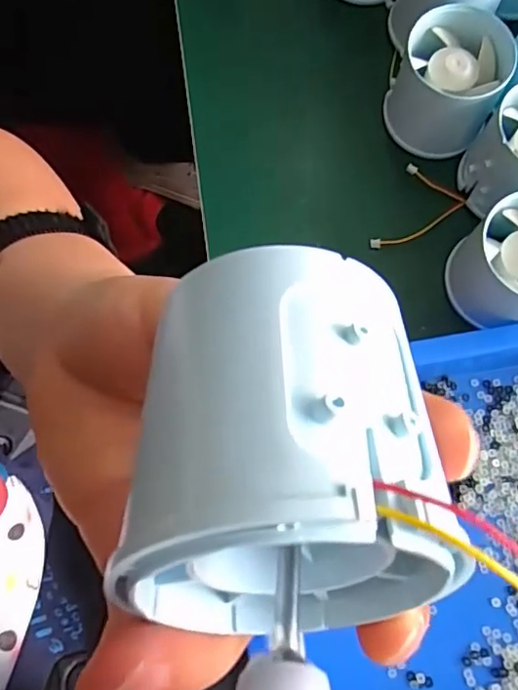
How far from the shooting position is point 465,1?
0.816 feet

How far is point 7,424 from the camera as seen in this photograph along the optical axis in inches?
9.40

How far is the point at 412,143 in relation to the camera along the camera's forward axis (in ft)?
0.93

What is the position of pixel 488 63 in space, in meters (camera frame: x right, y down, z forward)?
(0.114, -0.140, 0.260)

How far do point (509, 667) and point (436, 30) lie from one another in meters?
0.29

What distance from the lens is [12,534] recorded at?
21.7 centimetres

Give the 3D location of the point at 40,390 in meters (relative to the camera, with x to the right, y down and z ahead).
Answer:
(-0.064, 0.013, 0.174)

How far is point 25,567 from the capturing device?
0.731 ft

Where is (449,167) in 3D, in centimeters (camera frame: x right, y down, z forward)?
(10.3, -9.7, 29.0)

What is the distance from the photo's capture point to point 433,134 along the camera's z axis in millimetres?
273

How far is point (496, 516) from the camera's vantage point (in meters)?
0.25

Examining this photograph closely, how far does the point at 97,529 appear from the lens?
0.500 ft

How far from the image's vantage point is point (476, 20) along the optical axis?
253mm
